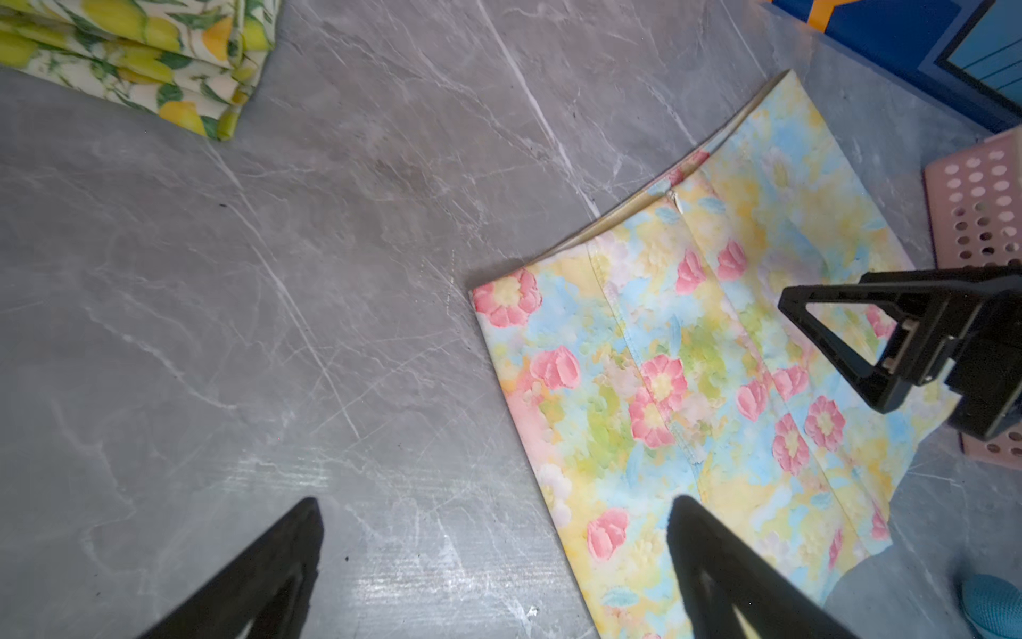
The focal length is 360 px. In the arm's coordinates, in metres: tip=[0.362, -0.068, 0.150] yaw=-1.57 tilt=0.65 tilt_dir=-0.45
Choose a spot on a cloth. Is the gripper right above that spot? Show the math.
Cloth: pixel (668, 389)
Going straight down, the gripper lands at: (431, 424)
Offset right in the picture ≈ 0.183 m
Offset up in the picture ≈ 0.016 m
Picture right, in the arm's axes = (cos(yaw), sin(yaw)) = (cos(-1.57), sin(-1.57)) = (0.001, -1.000)
Picture up, in the arm's axes = (-sin(yaw), cos(yaw)) = (1.000, 0.001)
Move = offset right * picture right + offset up * picture up = 0.183 * (0.001, -1.000) + 0.016 * (1.000, 0.001) = (0.016, -0.183) m
Goal = tip + move = (0.362, -0.068) + (0.016, -0.183) = (0.378, -0.251) m
Distance to move = sqrt(0.016^2 + (-0.183)^2) = 0.184 m
Lined up (within 0.02 m)? 0.184 >= 0.02, so no
